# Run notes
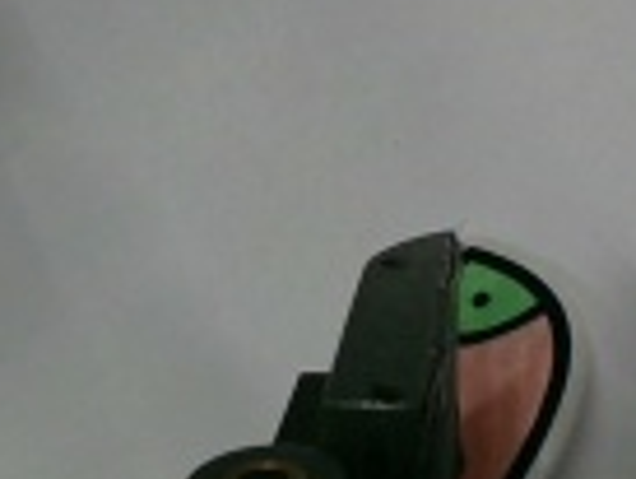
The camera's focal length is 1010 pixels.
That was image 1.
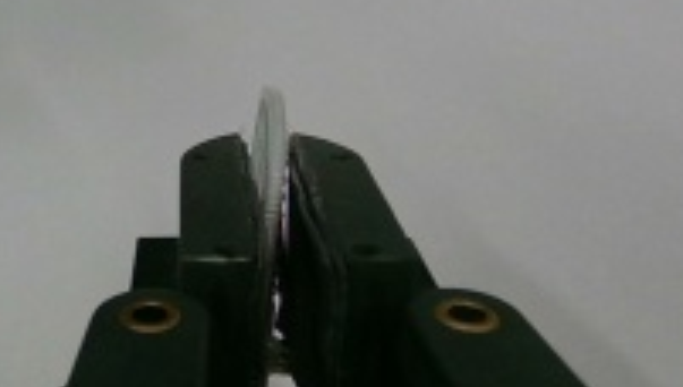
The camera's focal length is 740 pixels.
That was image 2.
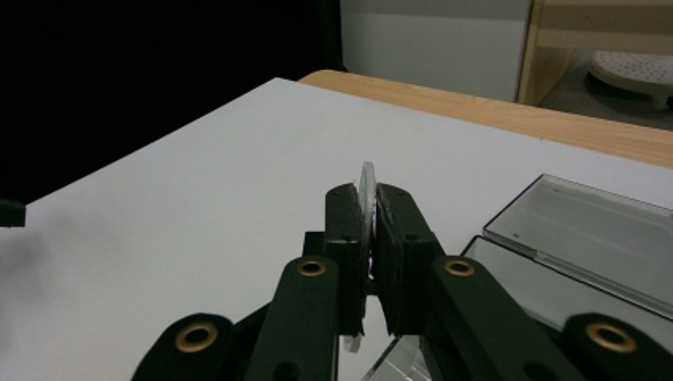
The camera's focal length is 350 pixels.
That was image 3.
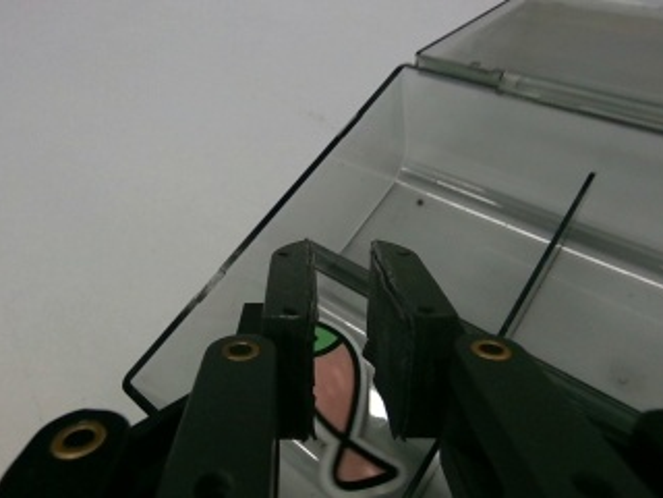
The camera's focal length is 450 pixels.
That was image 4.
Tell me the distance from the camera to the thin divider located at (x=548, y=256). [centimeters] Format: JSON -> {"answer_cm": 14.1}
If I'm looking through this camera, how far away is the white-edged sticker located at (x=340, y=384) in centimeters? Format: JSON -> {"answer_cm": 12.8}
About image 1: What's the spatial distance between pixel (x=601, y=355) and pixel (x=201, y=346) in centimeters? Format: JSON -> {"answer_cm": 5.4}
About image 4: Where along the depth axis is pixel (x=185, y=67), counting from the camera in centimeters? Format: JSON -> {"answer_cm": 24.7}
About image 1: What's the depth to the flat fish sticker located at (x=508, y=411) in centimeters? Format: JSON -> {"answer_cm": 11.2}
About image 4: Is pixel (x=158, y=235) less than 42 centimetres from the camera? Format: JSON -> {"answer": true}
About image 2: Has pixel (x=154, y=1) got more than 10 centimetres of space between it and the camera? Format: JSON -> {"answer": true}
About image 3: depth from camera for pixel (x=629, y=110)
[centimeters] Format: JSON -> {"answer_cm": 130.7}
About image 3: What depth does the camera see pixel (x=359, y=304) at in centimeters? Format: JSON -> {"answer_cm": 7.9}
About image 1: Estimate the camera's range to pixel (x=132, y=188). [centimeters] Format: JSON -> {"answer_cm": 16.1}
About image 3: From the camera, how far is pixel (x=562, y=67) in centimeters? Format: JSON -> {"answer_cm": 154.4}
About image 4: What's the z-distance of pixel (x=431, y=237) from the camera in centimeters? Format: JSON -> {"answer_cm": 15.7}
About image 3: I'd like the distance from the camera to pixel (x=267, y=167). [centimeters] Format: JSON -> {"answer_cm": 36.4}
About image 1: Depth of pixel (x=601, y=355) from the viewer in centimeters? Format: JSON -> {"answer_cm": 11.6}
